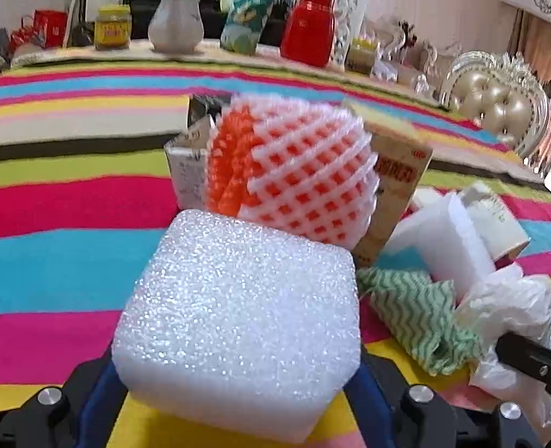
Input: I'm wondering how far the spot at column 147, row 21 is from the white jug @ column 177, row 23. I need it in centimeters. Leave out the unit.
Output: 155.9
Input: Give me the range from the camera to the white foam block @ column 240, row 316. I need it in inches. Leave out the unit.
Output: 3.5
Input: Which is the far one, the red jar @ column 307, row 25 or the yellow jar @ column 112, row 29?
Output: red jar
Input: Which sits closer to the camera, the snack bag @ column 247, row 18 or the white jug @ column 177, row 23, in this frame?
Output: white jug
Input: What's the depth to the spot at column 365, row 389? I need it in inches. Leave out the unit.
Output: 3.2
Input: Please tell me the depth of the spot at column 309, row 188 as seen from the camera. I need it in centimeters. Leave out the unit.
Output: 13.3
